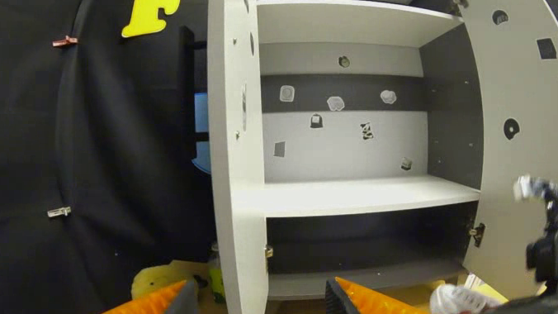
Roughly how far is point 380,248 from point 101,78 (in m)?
1.086

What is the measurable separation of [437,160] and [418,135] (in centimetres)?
10.6

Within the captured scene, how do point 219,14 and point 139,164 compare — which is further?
point 139,164

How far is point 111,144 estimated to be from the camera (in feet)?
2.529

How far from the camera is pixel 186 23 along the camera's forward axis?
795 mm

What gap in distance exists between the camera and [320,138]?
72.6cm

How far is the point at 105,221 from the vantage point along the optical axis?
29.92 inches

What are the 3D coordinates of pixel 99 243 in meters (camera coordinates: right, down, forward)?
(-0.642, 0.356, 0.744)

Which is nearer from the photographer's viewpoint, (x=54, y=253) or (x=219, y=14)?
(x=219, y=14)

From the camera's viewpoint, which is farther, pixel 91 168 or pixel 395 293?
pixel 91 168

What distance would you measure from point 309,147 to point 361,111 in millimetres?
191

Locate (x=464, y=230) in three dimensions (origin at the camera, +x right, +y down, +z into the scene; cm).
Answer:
(43.7, 19.1, 48.2)

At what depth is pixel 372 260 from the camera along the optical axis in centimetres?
56.0

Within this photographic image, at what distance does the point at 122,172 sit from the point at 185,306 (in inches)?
32.89

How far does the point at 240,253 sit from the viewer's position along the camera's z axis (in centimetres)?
22.3

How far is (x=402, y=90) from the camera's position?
0.700 m

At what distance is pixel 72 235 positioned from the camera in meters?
0.669

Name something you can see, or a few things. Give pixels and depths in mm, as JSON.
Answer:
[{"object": "pale shelf", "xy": [360, 197], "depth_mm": 506}]
